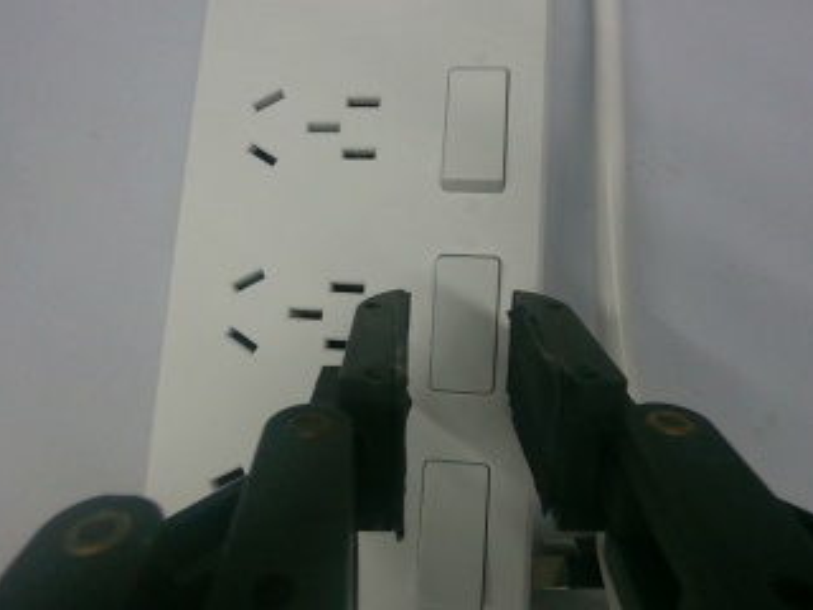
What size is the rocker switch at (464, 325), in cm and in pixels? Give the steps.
Real span ≈ 2.9 cm
Edges: (462, 393), (468, 256)
Span in pixels = √((468 − 462)² + (393 − 256)²) = 137 px
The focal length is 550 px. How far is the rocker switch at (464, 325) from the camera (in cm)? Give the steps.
Depth = focal length × real span / span in pixels = 550 × 2.9 / 137 = 11.6 cm
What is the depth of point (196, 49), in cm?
16.6
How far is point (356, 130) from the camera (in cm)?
12.9
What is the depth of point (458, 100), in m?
0.126
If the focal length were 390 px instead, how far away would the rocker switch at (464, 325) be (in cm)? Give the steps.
Depth = focal length × real span / span in pixels = 390 × 2.9 / 137 = 8.3 cm
